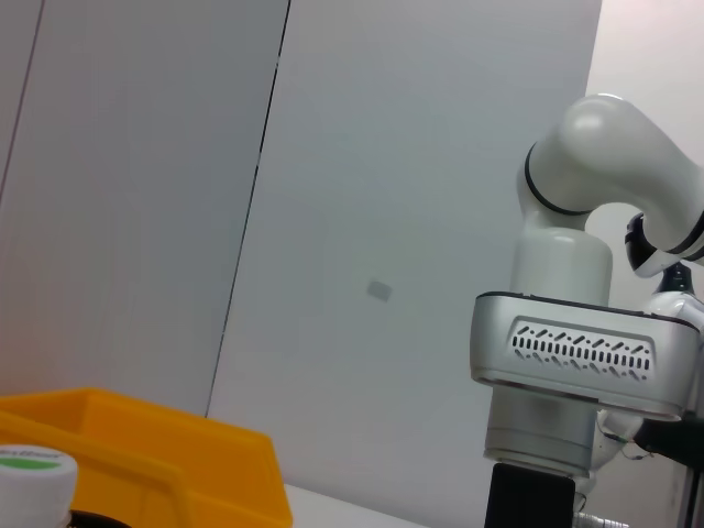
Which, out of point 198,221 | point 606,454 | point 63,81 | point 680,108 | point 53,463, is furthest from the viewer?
point 680,108

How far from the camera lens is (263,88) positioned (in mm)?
871

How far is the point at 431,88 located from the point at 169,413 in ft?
1.683

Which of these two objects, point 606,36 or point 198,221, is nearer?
point 198,221

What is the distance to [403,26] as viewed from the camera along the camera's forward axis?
0.862m

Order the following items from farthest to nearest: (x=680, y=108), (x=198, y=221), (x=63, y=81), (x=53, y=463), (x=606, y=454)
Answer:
1. (x=680, y=108)
2. (x=606, y=454)
3. (x=198, y=221)
4. (x=63, y=81)
5. (x=53, y=463)

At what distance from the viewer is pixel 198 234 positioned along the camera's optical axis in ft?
2.563

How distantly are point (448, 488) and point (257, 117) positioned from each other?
1.702 ft

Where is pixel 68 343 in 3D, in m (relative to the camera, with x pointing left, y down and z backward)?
(0.247, 0.069, -0.606)

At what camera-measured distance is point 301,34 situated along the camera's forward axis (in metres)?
0.891

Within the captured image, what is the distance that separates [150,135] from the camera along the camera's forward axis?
0.663 m

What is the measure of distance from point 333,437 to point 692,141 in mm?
1835

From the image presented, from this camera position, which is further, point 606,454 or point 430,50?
point 606,454

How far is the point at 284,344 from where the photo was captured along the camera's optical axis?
0.860 meters

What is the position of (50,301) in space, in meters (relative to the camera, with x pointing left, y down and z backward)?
(0.250, 0.030, -0.574)

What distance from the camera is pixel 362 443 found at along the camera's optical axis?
2.713 ft

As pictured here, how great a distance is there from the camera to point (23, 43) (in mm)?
506

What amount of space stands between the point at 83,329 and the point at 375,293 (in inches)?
14.02

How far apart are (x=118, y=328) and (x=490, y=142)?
18.98 inches

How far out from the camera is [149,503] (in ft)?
1.426

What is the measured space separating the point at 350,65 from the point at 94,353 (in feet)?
1.581

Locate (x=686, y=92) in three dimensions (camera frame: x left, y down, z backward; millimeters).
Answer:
(-1094, -558, -2163)
